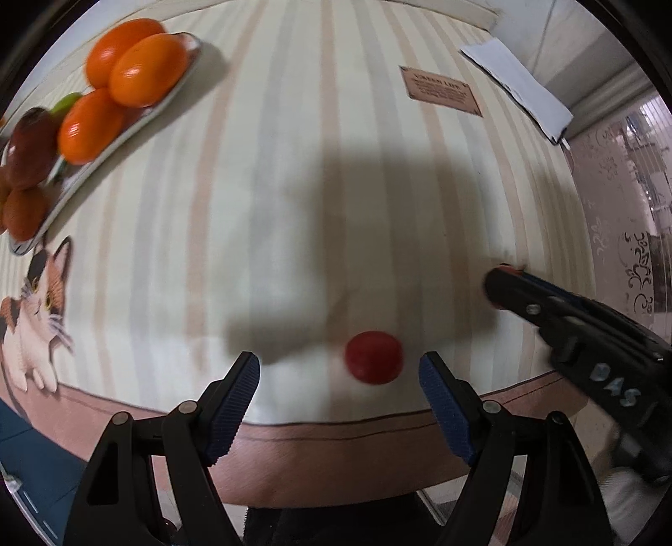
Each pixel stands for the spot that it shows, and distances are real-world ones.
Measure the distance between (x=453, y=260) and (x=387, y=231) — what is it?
0.165 feet

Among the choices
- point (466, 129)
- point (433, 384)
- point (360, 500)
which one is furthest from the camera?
point (466, 129)

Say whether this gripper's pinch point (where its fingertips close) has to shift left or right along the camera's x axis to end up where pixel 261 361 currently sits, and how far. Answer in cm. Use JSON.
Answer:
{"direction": "left", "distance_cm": 4.5}

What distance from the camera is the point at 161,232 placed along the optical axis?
0.142 metres

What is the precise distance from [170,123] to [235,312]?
6.68 inches

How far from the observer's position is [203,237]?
14.6 centimetres

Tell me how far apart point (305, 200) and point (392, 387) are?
12.9 centimetres

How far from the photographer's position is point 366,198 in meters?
0.159

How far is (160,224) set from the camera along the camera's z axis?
143 millimetres

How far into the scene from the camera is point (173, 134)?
149 mm

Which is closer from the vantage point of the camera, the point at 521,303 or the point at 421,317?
the point at 521,303

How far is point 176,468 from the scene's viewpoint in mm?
40

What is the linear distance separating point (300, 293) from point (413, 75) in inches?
8.86

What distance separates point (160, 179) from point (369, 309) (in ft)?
0.577

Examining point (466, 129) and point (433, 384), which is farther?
point (466, 129)

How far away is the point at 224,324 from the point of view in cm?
14.3

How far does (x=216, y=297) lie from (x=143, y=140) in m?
0.159

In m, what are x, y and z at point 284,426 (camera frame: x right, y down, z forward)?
(-0.033, 0.087, 0.140)

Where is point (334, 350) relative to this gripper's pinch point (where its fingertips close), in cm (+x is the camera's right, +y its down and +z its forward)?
(-0.2, 0.4, 1.8)

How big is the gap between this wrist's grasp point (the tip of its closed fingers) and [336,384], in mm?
29

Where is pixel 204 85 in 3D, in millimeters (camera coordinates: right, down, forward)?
(-119, -178, 155)

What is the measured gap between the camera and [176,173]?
0.481 feet

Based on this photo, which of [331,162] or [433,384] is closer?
[433,384]

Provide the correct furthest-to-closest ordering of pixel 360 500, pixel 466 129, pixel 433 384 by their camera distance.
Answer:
pixel 466 129 → pixel 360 500 → pixel 433 384

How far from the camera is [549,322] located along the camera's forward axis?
0.265ft

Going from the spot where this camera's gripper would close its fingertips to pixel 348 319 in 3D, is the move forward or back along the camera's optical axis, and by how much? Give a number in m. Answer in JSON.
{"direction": "forward", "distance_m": 0.020}

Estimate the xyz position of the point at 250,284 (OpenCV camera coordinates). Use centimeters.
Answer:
(-5.2, -0.1, 14.6)
